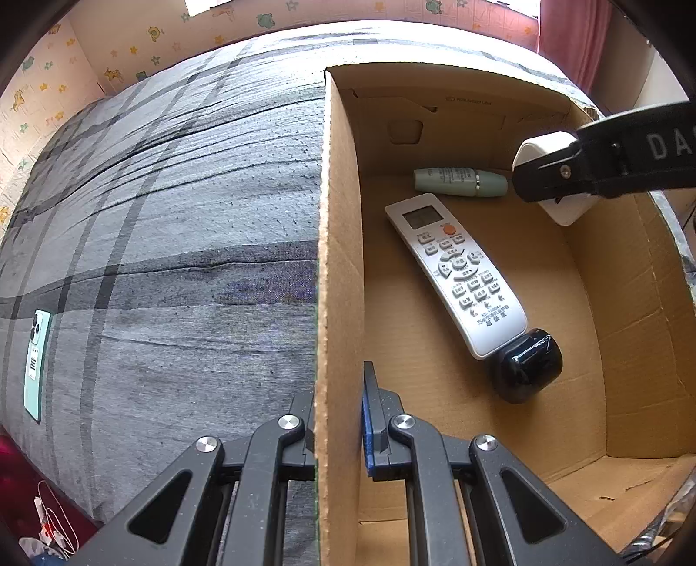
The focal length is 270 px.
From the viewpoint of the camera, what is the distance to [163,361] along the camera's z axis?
17.8 centimetres

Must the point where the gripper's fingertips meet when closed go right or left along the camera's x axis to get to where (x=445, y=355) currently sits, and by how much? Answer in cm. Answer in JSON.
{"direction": "right", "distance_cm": 6.8}

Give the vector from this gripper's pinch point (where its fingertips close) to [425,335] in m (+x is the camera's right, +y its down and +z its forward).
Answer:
(0.055, -0.012, 0.042)

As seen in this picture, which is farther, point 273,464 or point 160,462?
point 160,462

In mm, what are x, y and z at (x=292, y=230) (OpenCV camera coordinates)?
(-41, -59, 214)

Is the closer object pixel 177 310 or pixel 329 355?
pixel 329 355

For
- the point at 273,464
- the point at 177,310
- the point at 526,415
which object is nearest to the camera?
the point at 273,464

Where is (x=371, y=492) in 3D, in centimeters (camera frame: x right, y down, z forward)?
(1.8, 12.0, 13.7)

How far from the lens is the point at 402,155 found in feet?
0.686

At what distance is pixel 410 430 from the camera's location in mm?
75

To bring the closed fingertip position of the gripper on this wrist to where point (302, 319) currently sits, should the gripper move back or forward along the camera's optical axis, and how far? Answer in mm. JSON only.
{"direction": "forward", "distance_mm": 53}

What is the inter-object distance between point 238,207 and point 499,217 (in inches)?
9.51

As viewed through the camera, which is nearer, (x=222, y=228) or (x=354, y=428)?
(x=354, y=428)

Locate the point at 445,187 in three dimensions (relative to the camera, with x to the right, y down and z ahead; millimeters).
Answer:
(87, -97, 203)

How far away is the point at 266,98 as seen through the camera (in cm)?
32.2

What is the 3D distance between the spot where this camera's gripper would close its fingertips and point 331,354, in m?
0.064

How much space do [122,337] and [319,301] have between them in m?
0.235

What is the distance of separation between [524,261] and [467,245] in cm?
6.4

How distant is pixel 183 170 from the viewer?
0.888 feet

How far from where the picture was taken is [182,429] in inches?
6.14

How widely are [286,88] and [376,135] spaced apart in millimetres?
273

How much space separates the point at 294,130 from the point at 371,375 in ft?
0.964

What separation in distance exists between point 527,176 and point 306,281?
0.157m

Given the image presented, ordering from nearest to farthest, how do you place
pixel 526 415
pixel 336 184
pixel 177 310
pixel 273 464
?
pixel 273 464
pixel 336 184
pixel 526 415
pixel 177 310

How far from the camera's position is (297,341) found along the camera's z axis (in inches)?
7.00

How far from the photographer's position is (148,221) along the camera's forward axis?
242mm

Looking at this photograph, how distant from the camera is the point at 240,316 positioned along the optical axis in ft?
0.620
